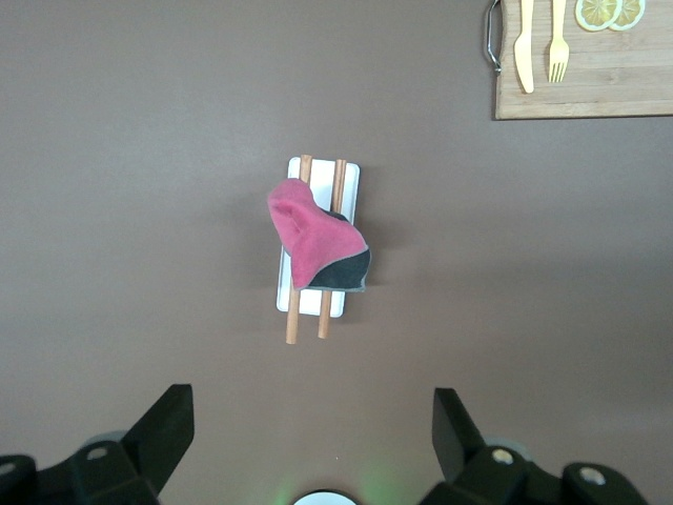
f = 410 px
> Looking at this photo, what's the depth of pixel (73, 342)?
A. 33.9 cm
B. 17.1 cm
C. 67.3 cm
C.
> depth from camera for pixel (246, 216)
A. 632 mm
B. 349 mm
A.
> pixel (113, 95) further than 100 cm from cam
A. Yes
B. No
B.
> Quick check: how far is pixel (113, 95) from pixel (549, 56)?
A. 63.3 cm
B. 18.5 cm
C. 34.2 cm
A.
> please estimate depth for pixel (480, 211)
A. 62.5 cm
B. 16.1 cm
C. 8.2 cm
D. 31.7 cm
A.
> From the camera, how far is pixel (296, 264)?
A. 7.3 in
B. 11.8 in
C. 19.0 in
C.
